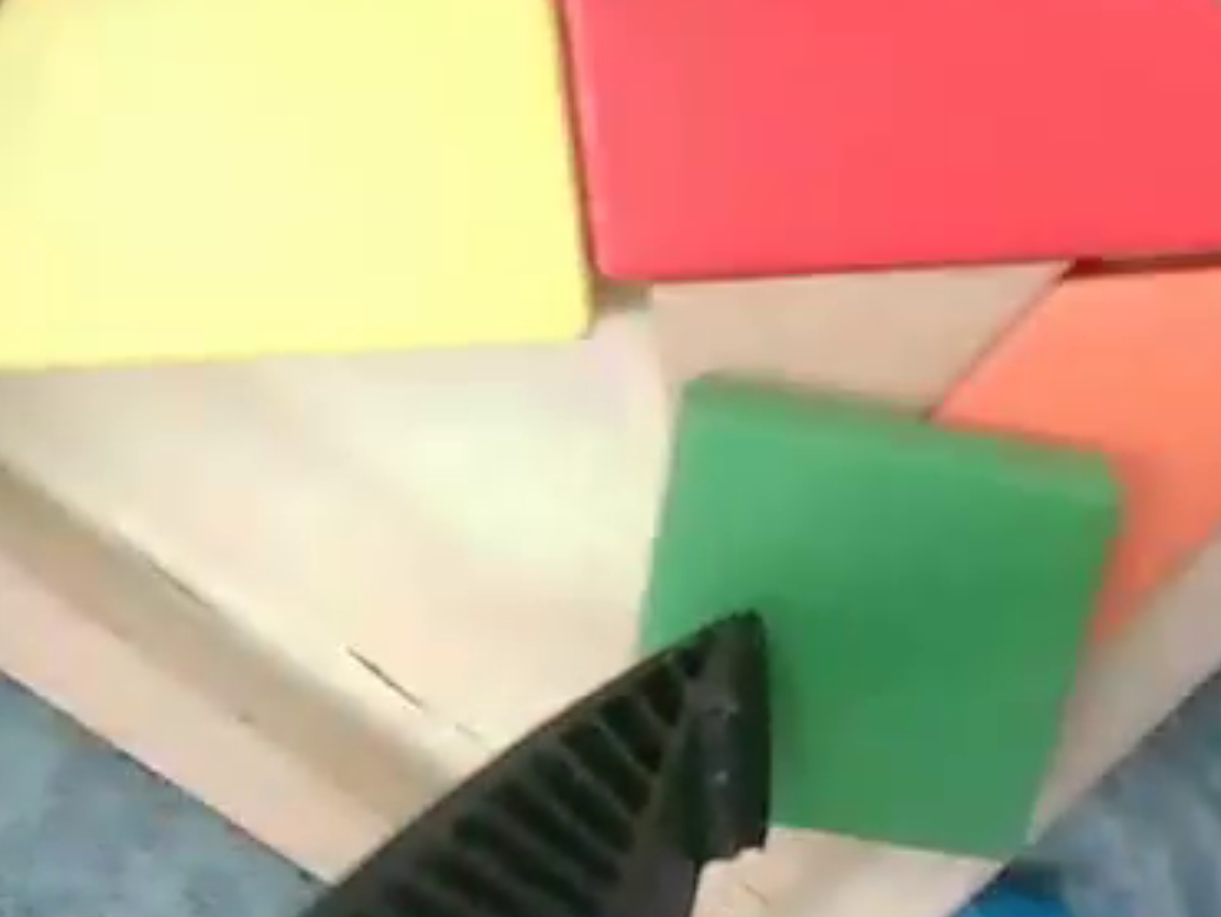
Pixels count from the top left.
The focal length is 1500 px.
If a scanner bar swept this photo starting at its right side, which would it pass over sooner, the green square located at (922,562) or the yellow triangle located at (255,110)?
the green square
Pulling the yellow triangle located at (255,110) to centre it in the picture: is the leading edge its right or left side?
right
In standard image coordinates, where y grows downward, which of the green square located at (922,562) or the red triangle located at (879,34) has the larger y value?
the green square
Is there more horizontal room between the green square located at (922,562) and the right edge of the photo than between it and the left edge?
no
